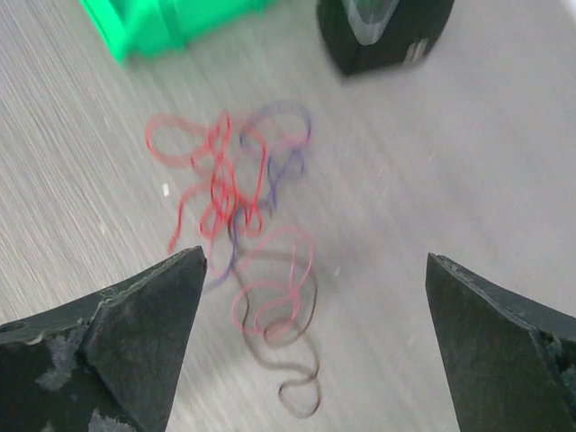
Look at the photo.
From where the picture was taken, the spot at (x=465, y=83) is about 16.0 inches away.
The camera depth at the spot at (x=510, y=92) is 16.1 inches.
The spot at (x=418, y=229) is at a depth of 14.8 inches.
Relative to the camera, the spot at (x=101, y=67) sits at a depth of 14.8 inches.
From the viewpoint of this photo, the spot at (x=151, y=207) is 14.2 inches away.
